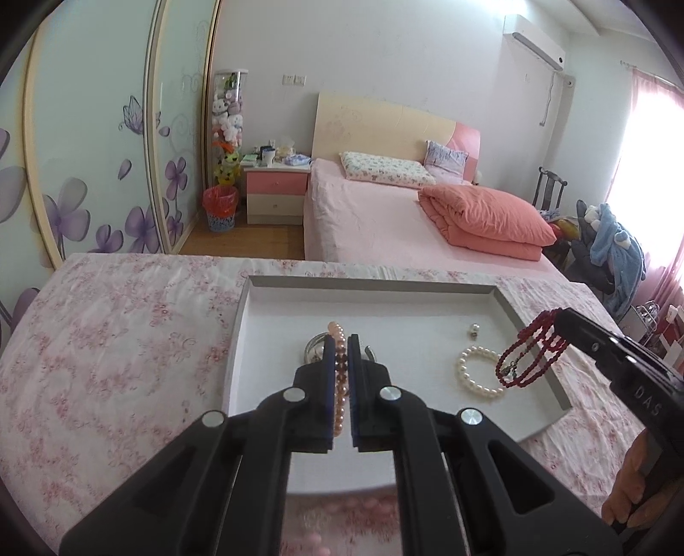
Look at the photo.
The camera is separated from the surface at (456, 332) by 28.6 cm.
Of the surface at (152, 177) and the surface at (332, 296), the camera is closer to the surface at (332, 296).
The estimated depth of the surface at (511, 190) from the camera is 233.9 cm.
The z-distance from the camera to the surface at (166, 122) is 102.6 cm.
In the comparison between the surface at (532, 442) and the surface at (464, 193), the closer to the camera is the surface at (532, 442).
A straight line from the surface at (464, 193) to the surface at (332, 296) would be 117.6 cm long.
